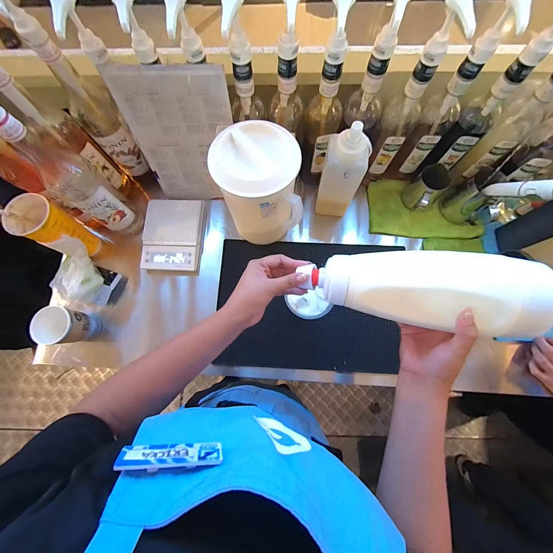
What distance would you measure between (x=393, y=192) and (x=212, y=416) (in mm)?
641

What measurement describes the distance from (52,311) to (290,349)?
0.50 meters

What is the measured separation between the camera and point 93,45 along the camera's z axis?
385mm

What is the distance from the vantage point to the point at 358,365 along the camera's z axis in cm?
55.1

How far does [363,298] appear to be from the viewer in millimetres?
326

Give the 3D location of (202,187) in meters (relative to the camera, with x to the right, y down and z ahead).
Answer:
(-0.182, -0.219, 0.626)

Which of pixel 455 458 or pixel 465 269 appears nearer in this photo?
pixel 465 269

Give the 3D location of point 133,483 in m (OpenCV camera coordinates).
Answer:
(-0.101, 0.146, 0.179)

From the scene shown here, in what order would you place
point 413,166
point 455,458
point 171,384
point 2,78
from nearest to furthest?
point 171,384 → point 2,78 → point 413,166 → point 455,458

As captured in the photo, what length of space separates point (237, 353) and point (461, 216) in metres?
0.63

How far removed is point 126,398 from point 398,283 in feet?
1.19

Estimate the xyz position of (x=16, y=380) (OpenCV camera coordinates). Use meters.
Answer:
(-1.263, 0.505, 1.233)

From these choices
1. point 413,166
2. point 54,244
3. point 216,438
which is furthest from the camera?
point 413,166

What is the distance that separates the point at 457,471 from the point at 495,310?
135.9 centimetres

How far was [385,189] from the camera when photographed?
2.118ft

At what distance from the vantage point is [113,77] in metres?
0.41

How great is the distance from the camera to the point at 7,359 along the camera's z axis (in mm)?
1253

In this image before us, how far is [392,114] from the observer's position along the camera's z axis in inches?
19.27

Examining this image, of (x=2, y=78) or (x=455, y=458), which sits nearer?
(x=2, y=78)

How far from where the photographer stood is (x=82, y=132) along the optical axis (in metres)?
0.51

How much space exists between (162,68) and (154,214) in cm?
30.5

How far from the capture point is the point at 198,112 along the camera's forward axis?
469 mm
